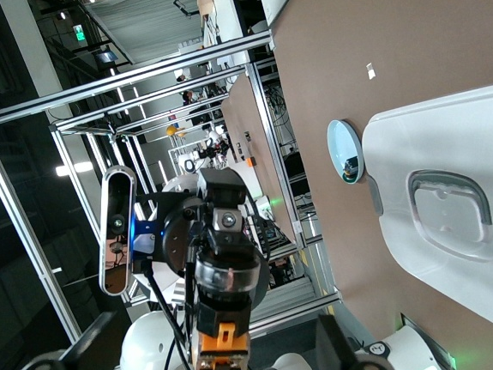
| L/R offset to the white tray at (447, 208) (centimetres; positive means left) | -23.3 |
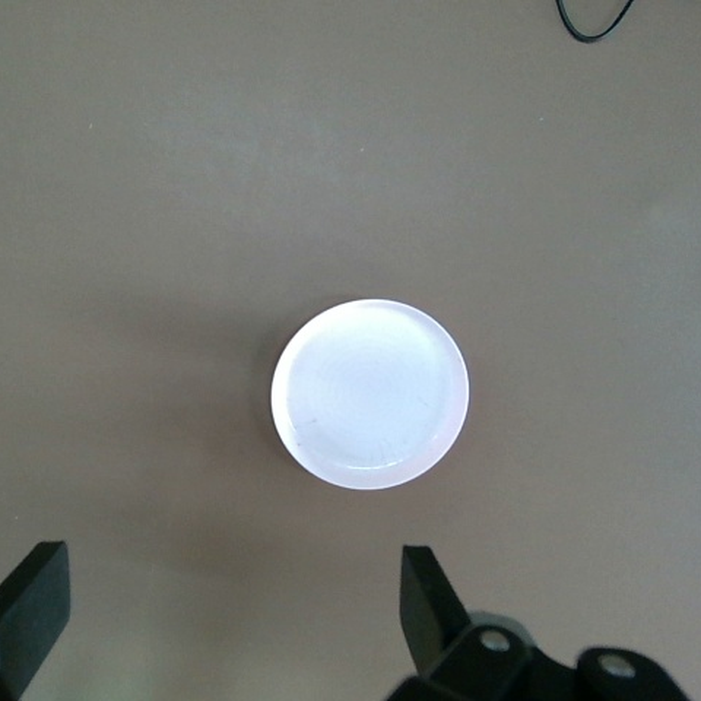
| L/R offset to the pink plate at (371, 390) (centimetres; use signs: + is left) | -10.3 |
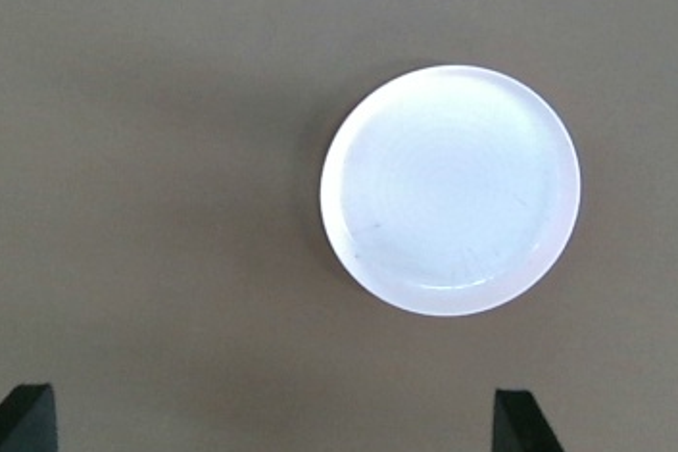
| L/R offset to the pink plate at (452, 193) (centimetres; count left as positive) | -10.2 |
